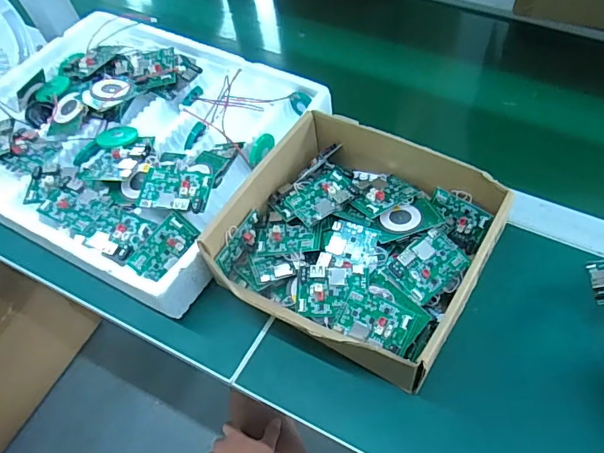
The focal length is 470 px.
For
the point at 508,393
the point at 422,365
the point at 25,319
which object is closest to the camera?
the point at 422,365

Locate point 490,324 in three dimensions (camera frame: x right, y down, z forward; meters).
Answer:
(0.162, 0.084, 0.385)

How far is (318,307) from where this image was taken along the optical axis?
390mm

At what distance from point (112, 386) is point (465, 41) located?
42.76 inches

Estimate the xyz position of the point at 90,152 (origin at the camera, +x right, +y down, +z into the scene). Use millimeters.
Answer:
(-207, -73, 503)

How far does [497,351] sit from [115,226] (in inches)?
13.72

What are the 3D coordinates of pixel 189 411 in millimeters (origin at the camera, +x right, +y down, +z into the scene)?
(-243, 409, 1064)

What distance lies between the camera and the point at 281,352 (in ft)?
1.314

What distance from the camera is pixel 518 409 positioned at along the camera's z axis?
34.5 cm

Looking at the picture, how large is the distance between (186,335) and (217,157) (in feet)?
0.547

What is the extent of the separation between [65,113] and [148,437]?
2.605 ft

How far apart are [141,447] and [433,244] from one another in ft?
3.086

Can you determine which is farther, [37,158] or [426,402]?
[37,158]

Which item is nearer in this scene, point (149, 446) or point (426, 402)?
point (426, 402)

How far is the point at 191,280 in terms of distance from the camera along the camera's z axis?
411 mm

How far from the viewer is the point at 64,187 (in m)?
0.473

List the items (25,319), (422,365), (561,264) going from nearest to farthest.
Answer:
(422,365), (561,264), (25,319)

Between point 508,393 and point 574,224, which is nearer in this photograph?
point 508,393

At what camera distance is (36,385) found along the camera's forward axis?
44.03 inches

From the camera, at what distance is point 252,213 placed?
0.434m

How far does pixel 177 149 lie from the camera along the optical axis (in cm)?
51.7

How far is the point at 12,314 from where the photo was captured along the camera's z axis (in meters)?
1.029

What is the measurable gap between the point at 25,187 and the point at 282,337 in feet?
0.961
